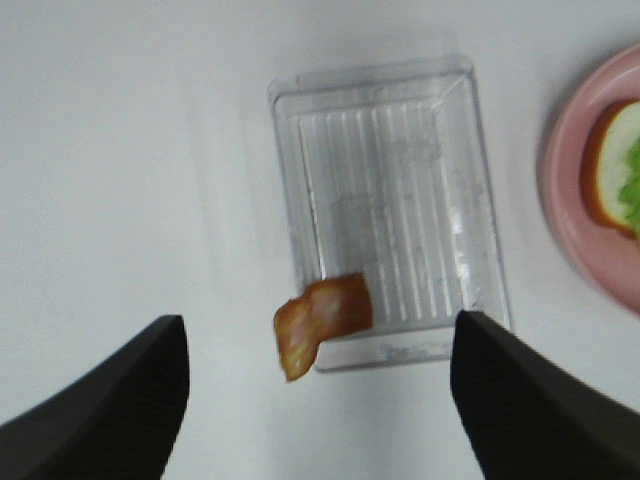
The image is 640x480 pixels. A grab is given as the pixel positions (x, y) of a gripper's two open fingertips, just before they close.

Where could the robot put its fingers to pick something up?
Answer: [[261, 338], [331, 323]]

